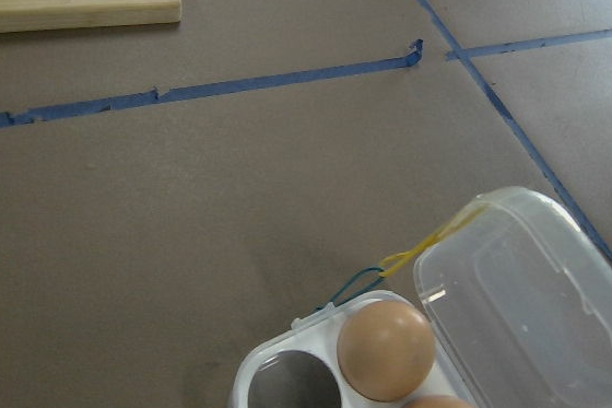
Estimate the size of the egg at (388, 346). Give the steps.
Real size ≈ 4.5 cm
Edge pixels: (351, 385), (421, 314)
Size in the image = √((421 − 351)² + (385 − 314)²) = 100 px
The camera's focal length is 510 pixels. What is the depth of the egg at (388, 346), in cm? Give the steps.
Distance from the camera = focal length × real size ÷ size in the image = 510 × 4.5 ÷ 100 = 22.9 cm
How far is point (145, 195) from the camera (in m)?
0.28
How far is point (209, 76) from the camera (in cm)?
34.6
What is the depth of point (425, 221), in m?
0.34
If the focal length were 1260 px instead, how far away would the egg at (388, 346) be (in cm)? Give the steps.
Distance from the camera = focal length × real size ÷ size in the image = 1260 × 4.5 ÷ 100 = 56.7 cm
